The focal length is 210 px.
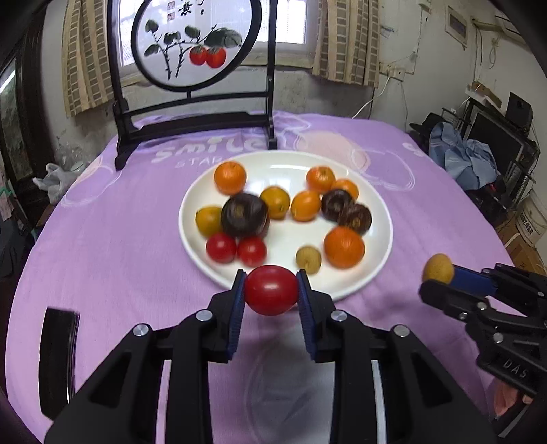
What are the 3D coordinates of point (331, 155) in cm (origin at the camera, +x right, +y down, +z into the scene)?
(12.0, -13.7, 38.5)

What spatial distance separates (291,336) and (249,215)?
117 millimetres

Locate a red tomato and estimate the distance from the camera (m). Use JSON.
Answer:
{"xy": [271, 290], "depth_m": 0.102}

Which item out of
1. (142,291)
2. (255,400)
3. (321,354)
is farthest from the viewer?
(142,291)

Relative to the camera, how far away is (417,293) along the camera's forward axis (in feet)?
0.637

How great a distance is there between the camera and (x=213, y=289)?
0.198m

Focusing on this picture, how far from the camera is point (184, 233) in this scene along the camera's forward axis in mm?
202

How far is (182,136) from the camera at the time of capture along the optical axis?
0.433 meters

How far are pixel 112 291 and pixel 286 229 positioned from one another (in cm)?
22.0

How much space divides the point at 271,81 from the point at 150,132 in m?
0.291

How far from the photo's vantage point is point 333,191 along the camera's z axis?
0.807 ft

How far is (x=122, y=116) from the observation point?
1.117 ft

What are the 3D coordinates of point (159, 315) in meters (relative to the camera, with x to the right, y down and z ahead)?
(-0.109, 0.089, 0.172)

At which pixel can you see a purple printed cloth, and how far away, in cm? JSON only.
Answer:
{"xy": [119, 239], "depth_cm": 23.0}

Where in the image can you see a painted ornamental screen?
[191,44]

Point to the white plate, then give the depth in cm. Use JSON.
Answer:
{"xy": [347, 279], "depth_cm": 19.4}

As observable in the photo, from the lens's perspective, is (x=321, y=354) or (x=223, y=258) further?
(x=223, y=258)

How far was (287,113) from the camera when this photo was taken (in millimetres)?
531

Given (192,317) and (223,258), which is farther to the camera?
(223,258)

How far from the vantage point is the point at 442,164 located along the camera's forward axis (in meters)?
0.752

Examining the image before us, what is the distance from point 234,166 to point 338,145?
25.2cm
